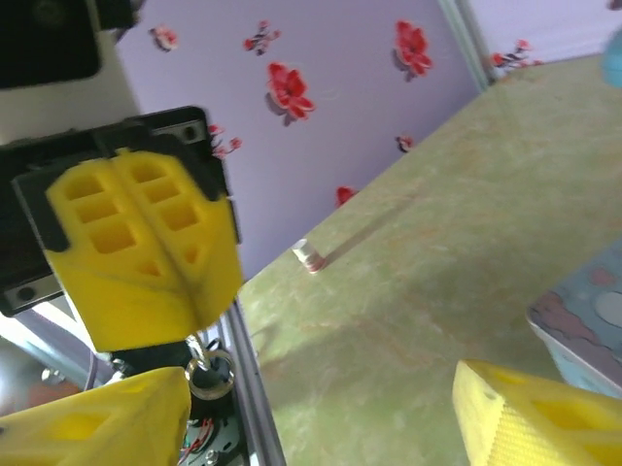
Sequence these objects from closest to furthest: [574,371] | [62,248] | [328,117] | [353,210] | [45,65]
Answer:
[62,248] < [45,65] < [574,371] < [353,210] < [328,117]

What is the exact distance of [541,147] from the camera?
1.632 ft

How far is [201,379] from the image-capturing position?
0.449 metres

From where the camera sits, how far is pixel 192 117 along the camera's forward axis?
16.5 centimetres

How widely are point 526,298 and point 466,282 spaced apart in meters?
0.065

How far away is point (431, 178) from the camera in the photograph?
0.611 meters

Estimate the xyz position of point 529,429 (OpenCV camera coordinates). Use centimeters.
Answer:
(3.6, 3.2, 6.2)

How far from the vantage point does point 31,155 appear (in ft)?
0.411

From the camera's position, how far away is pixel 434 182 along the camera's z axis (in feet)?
1.939

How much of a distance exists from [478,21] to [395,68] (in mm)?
192

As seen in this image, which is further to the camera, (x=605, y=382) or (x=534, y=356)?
(x=534, y=356)

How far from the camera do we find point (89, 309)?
0.316 feet

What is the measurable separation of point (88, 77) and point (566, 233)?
405mm

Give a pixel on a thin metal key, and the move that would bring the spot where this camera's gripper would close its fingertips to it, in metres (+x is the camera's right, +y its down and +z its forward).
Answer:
(199, 348), offset (-0.134, 0.097, 0.345)

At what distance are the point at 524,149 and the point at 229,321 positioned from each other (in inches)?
20.47

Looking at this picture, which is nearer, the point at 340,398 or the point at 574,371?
the point at 574,371

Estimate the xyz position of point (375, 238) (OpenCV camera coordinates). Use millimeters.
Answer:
(92, 7, 566)

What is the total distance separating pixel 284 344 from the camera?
0.498 meters
